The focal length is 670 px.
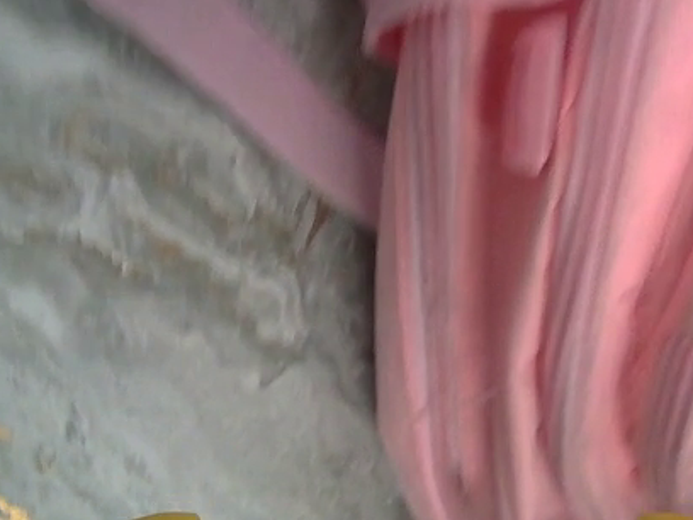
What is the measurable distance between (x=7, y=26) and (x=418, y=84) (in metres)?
0.098

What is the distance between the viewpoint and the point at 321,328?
0.724 ft

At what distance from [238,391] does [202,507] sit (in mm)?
36

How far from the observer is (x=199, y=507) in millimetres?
202

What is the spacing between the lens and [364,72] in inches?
8.66

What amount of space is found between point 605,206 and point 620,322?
3.6 centimetres

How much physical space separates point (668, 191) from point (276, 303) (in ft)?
0.390

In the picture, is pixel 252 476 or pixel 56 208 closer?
pixel 56 208

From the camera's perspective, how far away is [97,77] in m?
0.177

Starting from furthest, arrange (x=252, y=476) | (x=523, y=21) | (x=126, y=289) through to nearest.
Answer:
(x=252, y=476)
(x=126, y=289)
(x=523, y=21)

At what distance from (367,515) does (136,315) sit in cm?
11.4

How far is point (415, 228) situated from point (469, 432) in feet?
0.212

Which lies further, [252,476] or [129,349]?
[252,476]

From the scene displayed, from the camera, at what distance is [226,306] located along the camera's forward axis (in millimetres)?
202

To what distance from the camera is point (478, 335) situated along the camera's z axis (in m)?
0.189

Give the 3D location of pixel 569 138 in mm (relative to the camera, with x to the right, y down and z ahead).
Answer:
(55, -30, 163)

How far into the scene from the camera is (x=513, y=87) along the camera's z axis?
16.5cm

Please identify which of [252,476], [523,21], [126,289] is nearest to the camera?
[523,21]

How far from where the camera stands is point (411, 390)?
0.199 m

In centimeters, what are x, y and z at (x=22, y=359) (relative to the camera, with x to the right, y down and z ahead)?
(-8.1, 2.5, 17.3)

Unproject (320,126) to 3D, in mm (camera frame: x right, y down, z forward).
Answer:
(-8, -42, 213)

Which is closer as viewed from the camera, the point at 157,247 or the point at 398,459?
the point at 157,247

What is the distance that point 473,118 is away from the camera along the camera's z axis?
0.171 m
